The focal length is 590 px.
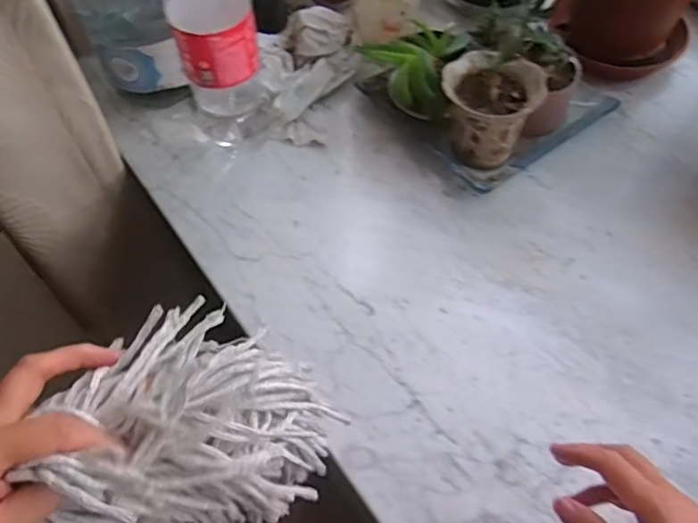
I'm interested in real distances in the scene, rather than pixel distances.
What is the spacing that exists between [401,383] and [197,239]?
288 mm

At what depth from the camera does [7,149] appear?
2.170 ft

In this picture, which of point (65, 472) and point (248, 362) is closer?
point (65, 472)

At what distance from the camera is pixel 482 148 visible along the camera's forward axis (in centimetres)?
69.7

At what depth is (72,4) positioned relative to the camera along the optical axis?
73.2cm

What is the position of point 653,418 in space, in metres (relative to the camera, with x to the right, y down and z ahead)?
(0.290, 0.149, 0.563)

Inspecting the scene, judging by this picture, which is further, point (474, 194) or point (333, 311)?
point (474, 194)

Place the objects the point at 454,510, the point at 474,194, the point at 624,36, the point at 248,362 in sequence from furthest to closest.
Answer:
the point at 624,36, the point at 474,194, the point at 454,510, the point at 248,362

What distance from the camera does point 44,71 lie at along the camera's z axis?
0.617m

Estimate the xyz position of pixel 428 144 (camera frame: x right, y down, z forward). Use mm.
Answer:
(101, -148, 749)

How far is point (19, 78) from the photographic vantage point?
2.001 feet

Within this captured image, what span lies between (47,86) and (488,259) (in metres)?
0.514

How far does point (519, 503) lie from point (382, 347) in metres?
0.192

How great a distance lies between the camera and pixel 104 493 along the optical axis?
1.046 ft

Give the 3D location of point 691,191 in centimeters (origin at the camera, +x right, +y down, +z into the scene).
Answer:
(40.4, -8.3, 69.9)

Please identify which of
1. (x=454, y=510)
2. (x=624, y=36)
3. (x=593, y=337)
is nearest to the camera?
(x=454, y=510)

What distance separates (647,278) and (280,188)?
433 millimetres

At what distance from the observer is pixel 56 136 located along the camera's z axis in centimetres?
68.0

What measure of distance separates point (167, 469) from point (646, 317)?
50.8 cm

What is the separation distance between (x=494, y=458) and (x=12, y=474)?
399mm

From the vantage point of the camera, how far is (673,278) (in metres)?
0.651

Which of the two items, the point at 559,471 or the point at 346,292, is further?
the point at 346,292

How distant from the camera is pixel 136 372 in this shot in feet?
1.135
